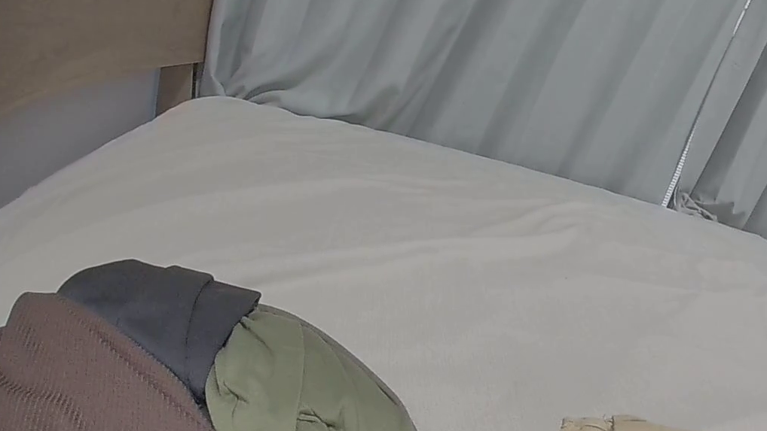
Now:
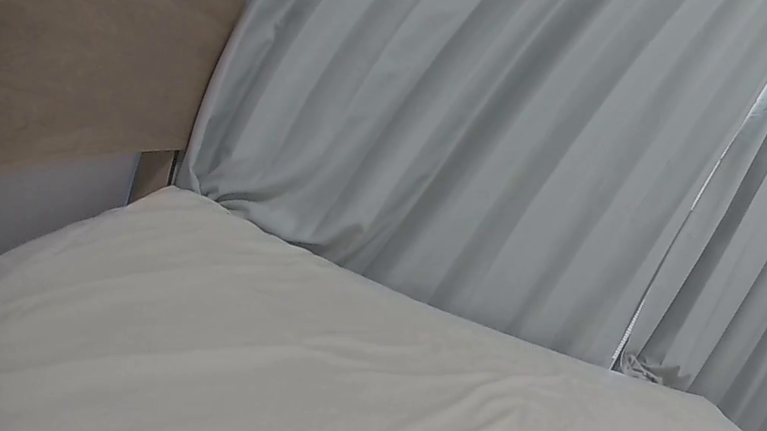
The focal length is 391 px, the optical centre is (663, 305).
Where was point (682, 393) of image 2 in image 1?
[738, 230]
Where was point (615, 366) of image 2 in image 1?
[669, 204]
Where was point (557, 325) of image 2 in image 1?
[606, 167]
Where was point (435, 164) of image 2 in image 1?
[461, 13]
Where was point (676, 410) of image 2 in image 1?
[735, 241]
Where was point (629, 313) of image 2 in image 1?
[678, 148]
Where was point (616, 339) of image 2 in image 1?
[668, 177]
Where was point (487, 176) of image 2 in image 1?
[516, 16]
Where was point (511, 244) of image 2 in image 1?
[551, 84]
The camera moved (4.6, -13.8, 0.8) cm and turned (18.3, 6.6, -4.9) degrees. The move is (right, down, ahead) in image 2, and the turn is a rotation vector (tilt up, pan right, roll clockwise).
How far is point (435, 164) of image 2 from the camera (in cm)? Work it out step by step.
Same point in image 1: (461, 13)
Lens distortion: too large to triangulate
Estimated depth ~ 90.6 cm
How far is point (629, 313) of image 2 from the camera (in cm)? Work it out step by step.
Same point in image 1: (678, 148)
Lens distortion: too large to triangulate
Estimated depth ~ 139.0 cm
